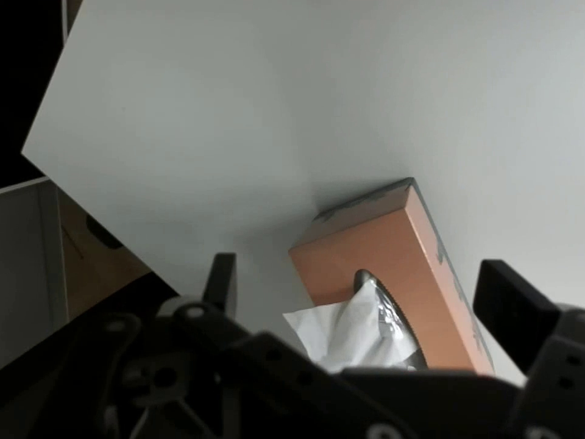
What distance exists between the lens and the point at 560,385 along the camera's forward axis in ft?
0.28

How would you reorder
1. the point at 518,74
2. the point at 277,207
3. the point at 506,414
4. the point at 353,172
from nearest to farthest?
1. the point at 506,414
2. the point at 518,74
3. the point at 353,172
4. the point at 277,207

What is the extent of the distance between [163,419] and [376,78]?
0.62m

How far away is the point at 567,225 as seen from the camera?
449mm

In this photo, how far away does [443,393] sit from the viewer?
0.09m

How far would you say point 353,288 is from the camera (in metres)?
0.41

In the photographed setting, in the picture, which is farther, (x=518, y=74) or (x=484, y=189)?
(x=484, y=189)

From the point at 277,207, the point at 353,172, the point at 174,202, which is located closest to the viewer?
the point at 353,172

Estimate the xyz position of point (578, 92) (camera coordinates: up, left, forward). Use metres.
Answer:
(0.114, -0.256, 0.413)

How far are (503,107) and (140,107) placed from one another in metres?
0.41

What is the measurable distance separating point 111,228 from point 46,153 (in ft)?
0.46

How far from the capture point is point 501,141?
0.44m

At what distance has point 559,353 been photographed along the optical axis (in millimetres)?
96

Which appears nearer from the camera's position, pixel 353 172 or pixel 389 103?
pixel 389 103

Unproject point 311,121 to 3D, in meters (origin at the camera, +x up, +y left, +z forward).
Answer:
(0.107, -0.021, 0.492)

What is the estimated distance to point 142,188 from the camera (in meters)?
0.58

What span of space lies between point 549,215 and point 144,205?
1.549 feet

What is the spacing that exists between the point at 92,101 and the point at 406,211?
0.42 metres

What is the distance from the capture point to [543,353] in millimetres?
96

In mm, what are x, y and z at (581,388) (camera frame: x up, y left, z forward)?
(-32, -54, 86)

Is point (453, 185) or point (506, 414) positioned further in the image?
point (453, 185)

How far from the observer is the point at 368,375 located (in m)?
0.10

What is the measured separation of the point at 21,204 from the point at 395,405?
63.00 inches
